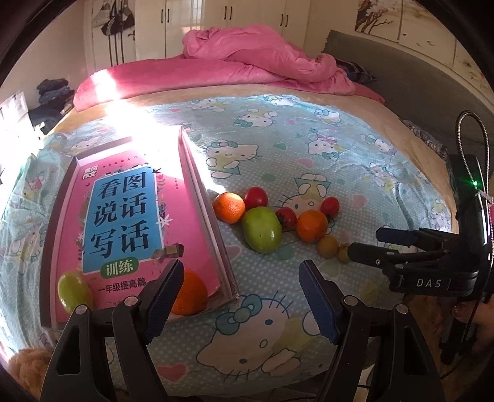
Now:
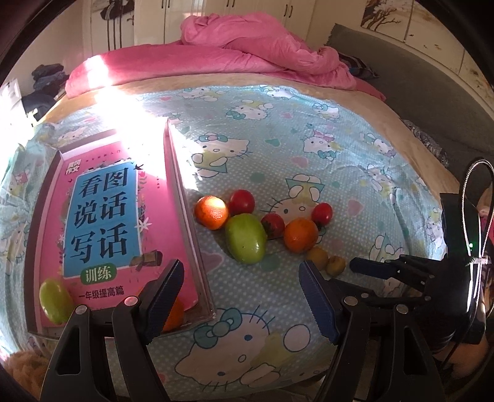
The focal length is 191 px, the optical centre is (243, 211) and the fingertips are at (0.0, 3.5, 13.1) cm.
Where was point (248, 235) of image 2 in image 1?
[264, 224]
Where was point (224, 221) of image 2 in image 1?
[242, 214]
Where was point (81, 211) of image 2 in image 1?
[100, 211]
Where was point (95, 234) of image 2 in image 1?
[116, 231]
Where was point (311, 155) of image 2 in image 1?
[316, 156]
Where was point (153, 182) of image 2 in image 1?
[171, 183]
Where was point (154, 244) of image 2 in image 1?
[175, 237]
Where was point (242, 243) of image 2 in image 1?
[259, 232]
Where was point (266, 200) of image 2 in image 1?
[277, 197]
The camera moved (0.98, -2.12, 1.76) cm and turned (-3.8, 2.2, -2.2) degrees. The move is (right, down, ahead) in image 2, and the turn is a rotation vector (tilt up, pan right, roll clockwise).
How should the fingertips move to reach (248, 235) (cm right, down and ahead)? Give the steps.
Match in image 1: (264, 224)
Lens distortion: small
With the camera's turn undone = (264, 224) rotated by (3.8, -2.2, 2.2) degrees = (256, 212)
Shift in y = 212 - 235 = -23 px
Pixels from centre = 212 - 211 = 1 px
Depth = (focal length × move down - pixels from centre × move ahead) / shift = (191 × (-2.12) - 1 × 1.76) / (-23) = (-404.92 - 1.76) / (-23) = -406.68 / (-23) = 17.7 cm
Right of the camera = (x - centre x) × depth / focal length = (248 - 243) × 17.7 / 191 = 0.5 cm
Down from the camera = (y - centre y) × depth / focal length = (235 - 211) × 17.7 / 191 = 2.2 cm
From the fingertips = (right, down, depth) - fingertips = (0.5, 2.2, 17.7) - (0.0, 3.5, 13.1) = (0.5, -1.3, 4.6) cm
Between the fingers? no
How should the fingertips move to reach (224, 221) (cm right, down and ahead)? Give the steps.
Match in image 1: (242, 214)
Lens distortion: small
With the camera's turn undone = (242, 214) rotated by (3.8, -2.2, 2.2) degrees = (235, 201)
Shift in y = 201 - 221 = -20 px
Pixels from centre = 201 - 211 = -10 px
Depth = (focal length × move down - pixels from centre × move ahead) / shift = (191 × (-2.12) - (-10) × 1.76) / (-20) = (-404.92 - (-17.6)) / (-20) = -387.32 / (-20) = 19.4 cm
Right of the camera = (x - centre x) × depth / focal length = (224 - 243) × 19.4 / 191 = -1.9 cm
Down from the camera = (y - centre y) × depth / focal length = (221 - 211) × 19.4 / 191 = 1.0 cm
From the fingertips = (right, down, depth) - fingertips = (-1.9, 1.0, 19.4) - (0.0, 3.5, 13.1) = (-1.9, -2.5, 6.3) cm
Between the fingers? no
